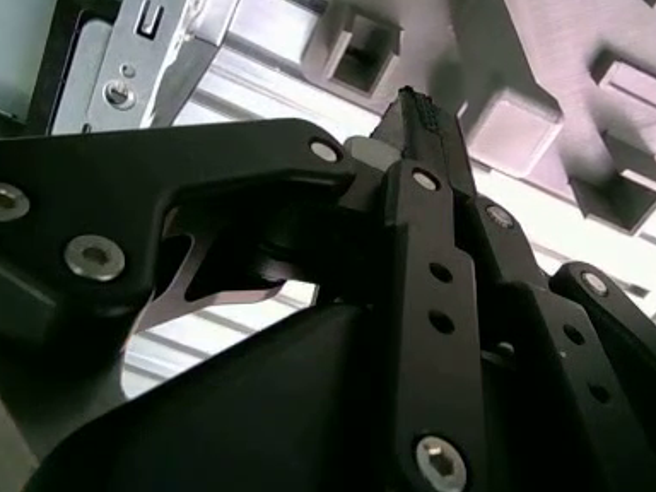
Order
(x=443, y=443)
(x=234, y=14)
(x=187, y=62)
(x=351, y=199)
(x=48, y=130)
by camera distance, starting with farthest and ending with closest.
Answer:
(x=234, y=14) → (x=187, y=62) → (x=48, y=130) → (x=351, y=199) → (x=443, y=443)

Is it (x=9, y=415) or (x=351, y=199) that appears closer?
(x=9, y=415)

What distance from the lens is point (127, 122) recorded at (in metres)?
0.207

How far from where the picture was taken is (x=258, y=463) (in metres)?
0.066

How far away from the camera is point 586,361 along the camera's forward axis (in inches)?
3.53

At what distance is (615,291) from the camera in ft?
0.398

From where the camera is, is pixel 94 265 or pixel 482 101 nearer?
pixel 94 265

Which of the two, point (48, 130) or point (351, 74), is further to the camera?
point (351, 74)

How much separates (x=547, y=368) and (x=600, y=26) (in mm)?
299

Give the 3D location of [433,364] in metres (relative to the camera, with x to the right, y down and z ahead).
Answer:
(0.012, 0.013, 0.077)

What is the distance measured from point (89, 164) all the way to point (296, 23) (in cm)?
28.9

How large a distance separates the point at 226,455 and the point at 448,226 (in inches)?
2.19

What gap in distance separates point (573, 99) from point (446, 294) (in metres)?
0.307

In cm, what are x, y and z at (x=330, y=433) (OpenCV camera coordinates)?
(0.0, 1.9, 7.3)

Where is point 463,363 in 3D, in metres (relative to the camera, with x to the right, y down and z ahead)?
(0.016, 0.014, 0.080)

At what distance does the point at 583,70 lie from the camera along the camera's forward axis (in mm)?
349

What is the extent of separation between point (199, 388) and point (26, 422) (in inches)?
0.67

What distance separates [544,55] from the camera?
1.133 feet

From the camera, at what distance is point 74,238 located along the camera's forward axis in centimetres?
7.7

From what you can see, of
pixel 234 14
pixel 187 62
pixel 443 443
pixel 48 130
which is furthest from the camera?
pixel 234 14

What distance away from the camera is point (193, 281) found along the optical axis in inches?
4.20

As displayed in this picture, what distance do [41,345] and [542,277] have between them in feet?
0.257

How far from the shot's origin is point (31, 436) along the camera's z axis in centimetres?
6.9
